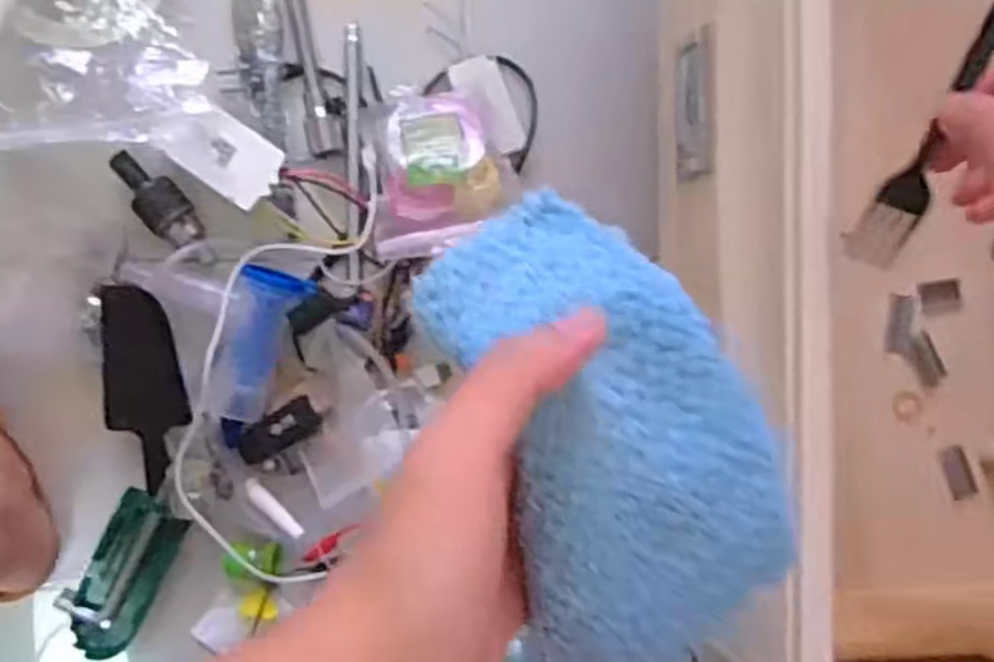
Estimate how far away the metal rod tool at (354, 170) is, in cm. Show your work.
Edges: (354, 23), (353, 283)
Actual size across the line of sight ~ 17.9 cm
Size in pixels = sqrt((354 - 353)**2 + (283 - 23)**2) = 260 px
Focal length ~ 910 px
Distance = focal length * actual size / size in pixels = 910 * 17.9 / 260 = 62.6 cm
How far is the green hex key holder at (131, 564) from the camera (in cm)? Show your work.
Edges: (168, 499), (76, 649)
Actual size across the line of sight ~ 11.9 cm
Size in pixels = sqrt((168 - 76)**2 + (649 - 499)**2) = 176 px
Distance = focal length * actual size / size in pixels = 910 * 11.9 / 176 = 61.5 cm
